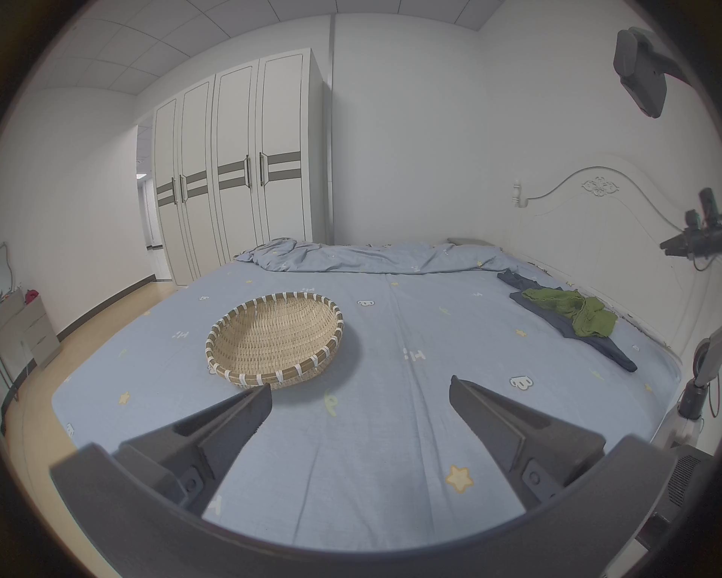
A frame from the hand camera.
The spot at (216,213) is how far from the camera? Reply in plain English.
Roughly 125.4 cm from the viewpoint.

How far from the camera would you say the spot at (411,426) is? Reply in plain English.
The camera is 24.4 cm from the spot at (411,426).

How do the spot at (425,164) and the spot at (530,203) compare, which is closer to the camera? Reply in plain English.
The spot at (530,203) is closer to the camera.

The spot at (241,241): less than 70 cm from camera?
No.

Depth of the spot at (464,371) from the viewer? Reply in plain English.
Its depth is about 33.7 cm.

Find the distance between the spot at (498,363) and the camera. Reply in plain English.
The spot at (498,363) sits about 34.5 cm away.

